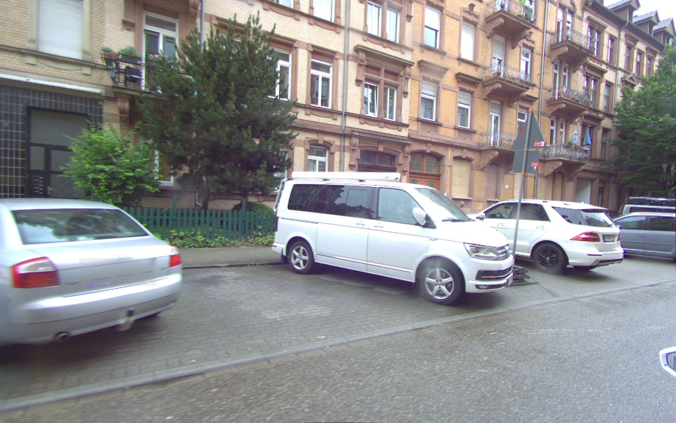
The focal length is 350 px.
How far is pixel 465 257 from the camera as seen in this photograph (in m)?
5.32

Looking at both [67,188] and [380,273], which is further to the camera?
[67,188]

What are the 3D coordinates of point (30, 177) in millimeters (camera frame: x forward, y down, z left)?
(10418, -1044, 9319)

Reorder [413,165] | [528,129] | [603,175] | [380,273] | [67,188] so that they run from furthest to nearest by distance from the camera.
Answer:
[603,175] > [413,165] > [67,188] > [528,129] > [380,273]

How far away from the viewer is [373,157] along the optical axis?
1688 cm

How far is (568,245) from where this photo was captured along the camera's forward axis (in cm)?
824

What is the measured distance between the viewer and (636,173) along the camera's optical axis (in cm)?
2513

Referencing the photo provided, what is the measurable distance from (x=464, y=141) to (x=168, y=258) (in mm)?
18734

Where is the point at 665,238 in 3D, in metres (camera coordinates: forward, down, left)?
(11.83, 0.80, -11.07)

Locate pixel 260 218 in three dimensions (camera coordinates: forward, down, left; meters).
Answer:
(10.21, 0.11, 2.35)

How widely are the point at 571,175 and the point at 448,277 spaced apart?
84.0 feet

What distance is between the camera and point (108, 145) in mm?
8888

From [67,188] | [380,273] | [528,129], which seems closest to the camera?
[380,273]

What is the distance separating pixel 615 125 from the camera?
25.0 meters

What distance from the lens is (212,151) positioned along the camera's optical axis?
9819 millimetres

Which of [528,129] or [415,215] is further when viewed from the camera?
[528,129]

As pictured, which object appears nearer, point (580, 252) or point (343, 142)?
point (580, 252)

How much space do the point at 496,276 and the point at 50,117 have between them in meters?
13.1

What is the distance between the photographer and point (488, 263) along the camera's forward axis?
531 cm

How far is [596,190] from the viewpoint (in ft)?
94.0

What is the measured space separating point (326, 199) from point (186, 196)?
7690 mm

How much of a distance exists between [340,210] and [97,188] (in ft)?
19.6

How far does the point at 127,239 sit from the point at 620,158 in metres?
30.9
